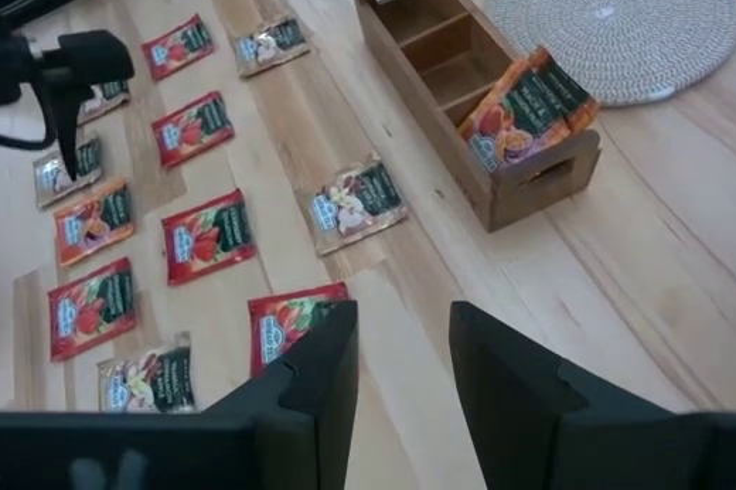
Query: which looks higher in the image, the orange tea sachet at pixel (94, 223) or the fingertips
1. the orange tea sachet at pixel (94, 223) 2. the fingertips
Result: 1. the orange tea sachet at pixel (94, 223)
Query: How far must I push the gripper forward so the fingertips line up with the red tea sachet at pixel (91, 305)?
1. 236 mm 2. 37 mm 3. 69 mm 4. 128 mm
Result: 1. 236 mm
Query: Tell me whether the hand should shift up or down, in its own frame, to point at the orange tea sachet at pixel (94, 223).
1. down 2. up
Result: 1. down
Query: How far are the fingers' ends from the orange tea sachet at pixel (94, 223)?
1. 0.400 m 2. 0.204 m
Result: 1. 0.400 m
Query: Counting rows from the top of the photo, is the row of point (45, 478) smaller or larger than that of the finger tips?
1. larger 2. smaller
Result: 1. larger
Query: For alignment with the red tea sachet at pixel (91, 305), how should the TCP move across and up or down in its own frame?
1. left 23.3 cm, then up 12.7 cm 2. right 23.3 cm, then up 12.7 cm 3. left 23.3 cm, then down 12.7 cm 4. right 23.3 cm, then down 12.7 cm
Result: 3. left 23.3 cm, then down 12.7 cm
